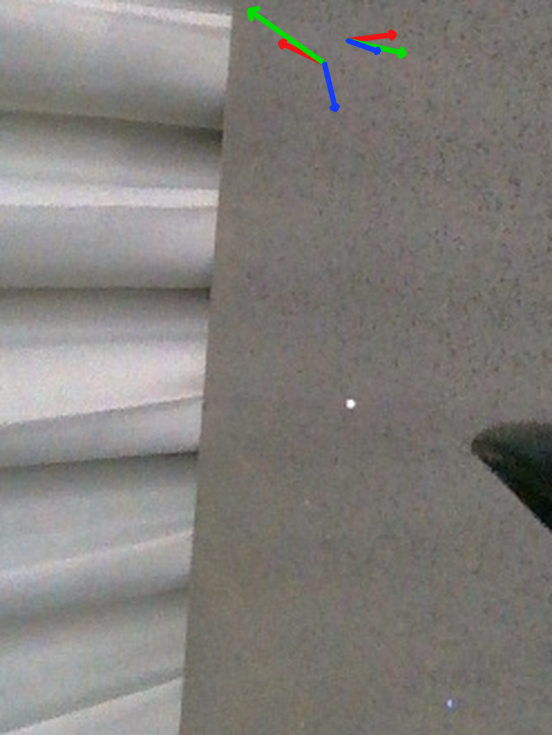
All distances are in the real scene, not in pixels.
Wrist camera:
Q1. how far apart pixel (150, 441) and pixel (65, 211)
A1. 7.7 inches

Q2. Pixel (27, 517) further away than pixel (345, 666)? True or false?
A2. true

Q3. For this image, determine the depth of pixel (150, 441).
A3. 28.5 inches

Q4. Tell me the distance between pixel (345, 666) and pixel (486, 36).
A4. 15.4 inches

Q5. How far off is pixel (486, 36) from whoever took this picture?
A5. 17.1 inches

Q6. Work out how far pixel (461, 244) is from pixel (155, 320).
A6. 12.8 inches

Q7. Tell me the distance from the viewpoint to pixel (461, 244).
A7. 18.2 inches

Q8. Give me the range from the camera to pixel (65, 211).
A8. 25.2 inches

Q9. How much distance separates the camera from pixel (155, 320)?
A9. 28.4 inches

